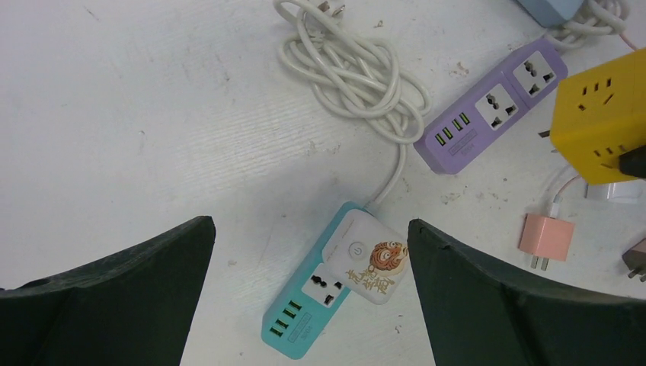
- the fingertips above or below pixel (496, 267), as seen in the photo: above
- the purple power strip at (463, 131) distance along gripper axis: 0.162 meters
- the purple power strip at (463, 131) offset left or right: 0.140 meters right
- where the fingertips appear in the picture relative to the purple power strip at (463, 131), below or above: below
